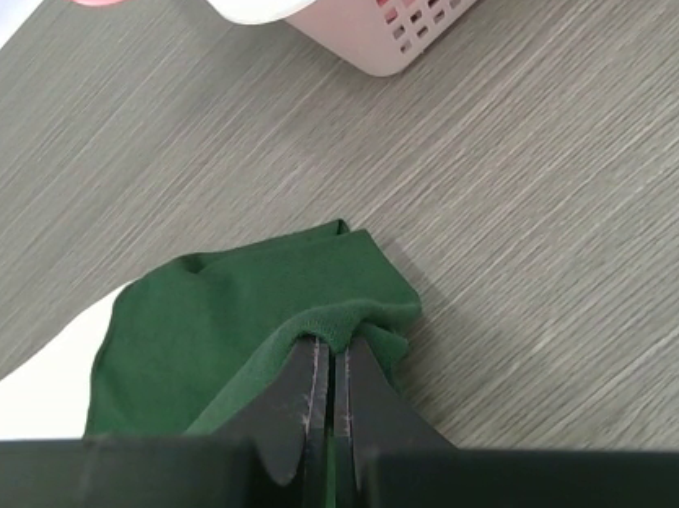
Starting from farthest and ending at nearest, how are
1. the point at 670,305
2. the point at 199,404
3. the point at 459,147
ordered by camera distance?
the point at 459,147 > the point at 199,404 > the point at 670,305

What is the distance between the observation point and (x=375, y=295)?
0.27m

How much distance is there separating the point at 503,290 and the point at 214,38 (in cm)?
26.7

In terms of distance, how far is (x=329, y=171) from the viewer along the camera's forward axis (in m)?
0.33

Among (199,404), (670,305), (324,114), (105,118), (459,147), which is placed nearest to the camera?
(670,305)

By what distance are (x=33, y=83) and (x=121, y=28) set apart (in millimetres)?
96

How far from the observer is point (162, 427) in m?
0.28

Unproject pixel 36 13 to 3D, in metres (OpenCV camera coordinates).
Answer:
(-0.263, -0.208, 0.559)

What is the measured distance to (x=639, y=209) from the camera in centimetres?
24.7

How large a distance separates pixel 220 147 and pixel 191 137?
2.8cm

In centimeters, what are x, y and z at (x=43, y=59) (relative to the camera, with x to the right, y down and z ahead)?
(-24.1, -15.8, 52.2)

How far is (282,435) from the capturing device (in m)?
0.09

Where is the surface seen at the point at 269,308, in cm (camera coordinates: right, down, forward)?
(-3.0, 2.4, 27.6)

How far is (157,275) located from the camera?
0.31 meters

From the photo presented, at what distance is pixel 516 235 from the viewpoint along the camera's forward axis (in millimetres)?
268

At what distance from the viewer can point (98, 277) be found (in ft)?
1.28

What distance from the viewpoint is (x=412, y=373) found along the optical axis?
268mm

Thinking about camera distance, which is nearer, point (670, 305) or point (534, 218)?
point (670, 305)

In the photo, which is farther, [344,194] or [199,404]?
[344,194]

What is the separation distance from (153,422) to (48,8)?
42.4 cm

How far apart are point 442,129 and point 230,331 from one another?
0.14 metres

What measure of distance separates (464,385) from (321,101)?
177 mm
